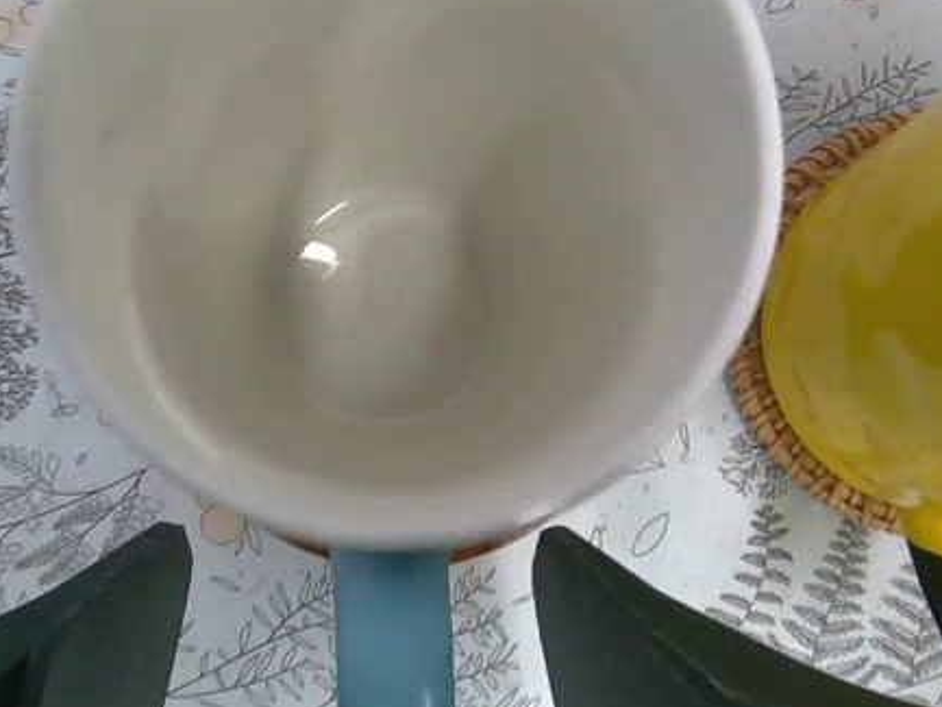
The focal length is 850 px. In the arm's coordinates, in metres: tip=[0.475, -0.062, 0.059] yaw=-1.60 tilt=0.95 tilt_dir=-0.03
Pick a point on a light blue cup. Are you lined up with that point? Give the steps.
Light blue cup: pixel (394, 209)
Where the gripper would land if it went straight down: (358, 544)
Error right in the image ≈ 0.006 m
Error up in the image ≈ 0.060 m
Image right, in the arm's axes = (cos(yaw), sin(yaw)) = (cos(-1.60), sin(-1.60)) = (-0.029, -1.000)
Image up, in the arm's axes = (-sin(yaw), cos(yaw)) = (1.000, -0.029)
Move = error right × image right + error up × image up = 0.006 × (-0.029, -1.000) + 0.060 × (1.000, -0.029) = (0.060, -0.008) m
Target = tip + move = (0.475, -0.062) + (0.060, -0.008) = (0.535, -0.070) m
Distance to move = √(0.060² + (-0.008)²) = 0.061 m
Lined up (within 0.02 m)? 0.061 ≥ 0.02, so no
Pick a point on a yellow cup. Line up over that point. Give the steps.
Yellow cup: pixel (919, 316)
Where the gripper would land if it went straight down: (358, 544)
Error right in the image ≈ 0.085 m
Error up in the image ≈ 0.035 m
Image right, in the arm's axes = (cos(yaw), sin(yaw)) = (cos(-1.60), sin(-1.60)) = (-0.029, -1.000)
Image up, in the arm's axes = (-sin(yaw), cos(yaw)) = (1.000, -0.029)
Move = error right × image right + error up × image up = 0.085 × (-0.029, -1.000) + 0.035 × (1.000, -0.029) = (0.033, -0.086) m
Target = tip + move = (0.475, -0.062) + (0.033, -0.086) = (0.508, -0.148) m
Distance to move = √(0.033² + (-0.086)²) = 0.092 m
Already lined up (within 0.02 m)? 0.092 ≥ 0.02, so no
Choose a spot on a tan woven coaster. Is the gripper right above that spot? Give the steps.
Tan woven coaster: pixel (799, 460)
Where the gripper would land if it went straight down: (358, 544)
Error right in the image ≈ 0.100 m
Error up in the image ≈ 0.017 m
Image right, in the arm's axes = (cos(yaw), sin(yaw)) = (cos(-1.60), sin(-1.60)) = (-0.029, -1.000)
Image up, in the arm's axes = (-sin(yaw), cos(yaw)) = (1.000, -0.029)
Move = error right × image right + error up × image up = 0.100 × (-0.029, -1.000) + 0.017 × (1.000, -0.029) = (0.014, -0.100) m
Target = tip + move = (0.475, -0.062) + (0.014, -0.100) = (0.489, -0.162) m
Distance to move = √(0.014² + (-0.100)²) = 0.101 m
Lined up (within 0.02 m)? 0.101 ≥ 0.02, so no
